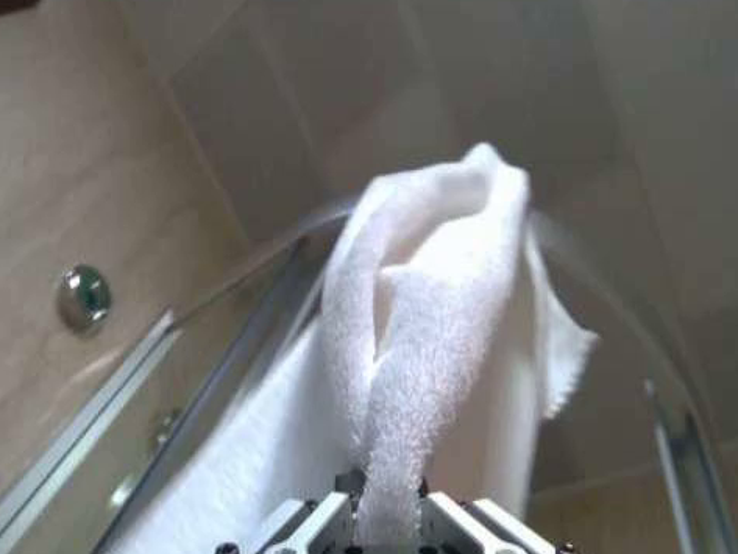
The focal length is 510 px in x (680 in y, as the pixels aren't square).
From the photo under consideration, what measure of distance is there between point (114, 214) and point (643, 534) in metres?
1.248

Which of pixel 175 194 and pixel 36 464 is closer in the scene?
pixel 36 464

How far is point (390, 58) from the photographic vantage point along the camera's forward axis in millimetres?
1082

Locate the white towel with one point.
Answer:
(434,345)

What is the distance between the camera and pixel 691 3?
0.916 metres

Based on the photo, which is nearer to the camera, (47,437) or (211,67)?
(47,437)

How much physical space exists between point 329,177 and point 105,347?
56.4 centimetres

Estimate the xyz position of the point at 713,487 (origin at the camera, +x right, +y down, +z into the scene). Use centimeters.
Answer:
(46.6, 21.4, 68.5)

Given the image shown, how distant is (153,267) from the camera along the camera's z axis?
1076 mm

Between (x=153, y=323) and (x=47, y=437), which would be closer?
(x=47, y=437)

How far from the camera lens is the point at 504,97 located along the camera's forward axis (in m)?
1.048

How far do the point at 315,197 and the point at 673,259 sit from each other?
2.566 feet

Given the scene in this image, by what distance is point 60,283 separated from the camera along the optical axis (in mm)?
888

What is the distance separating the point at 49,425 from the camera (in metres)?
0.797

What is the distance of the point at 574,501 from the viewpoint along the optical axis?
1270 millimetres

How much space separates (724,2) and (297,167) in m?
0.856

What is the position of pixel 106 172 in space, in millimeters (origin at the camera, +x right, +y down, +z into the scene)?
(-544, -162, 1046)

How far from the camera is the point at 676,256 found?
1.063 meters
